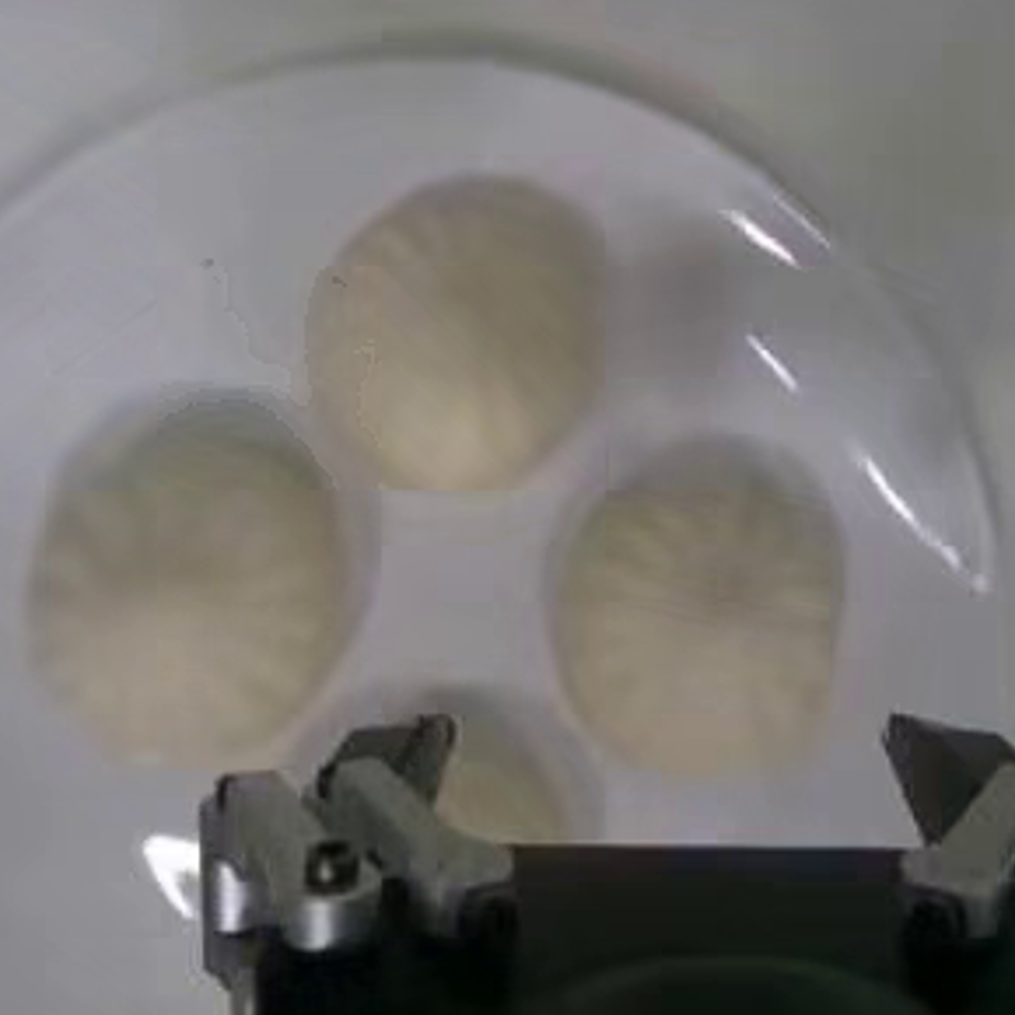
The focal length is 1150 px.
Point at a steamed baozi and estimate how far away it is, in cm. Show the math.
Location: (456, 334)
Edges: (455, 180), (455, 488)
Apparent span = 488 - 180 = 308 px
Actual span: about 8.6 cm
Distance from the camera = focal length * actual span / apparent span = 1150 * 8.6 / 308 = 32.1 cm
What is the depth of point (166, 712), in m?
0.30
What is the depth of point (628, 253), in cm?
32.8
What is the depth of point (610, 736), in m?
0.32
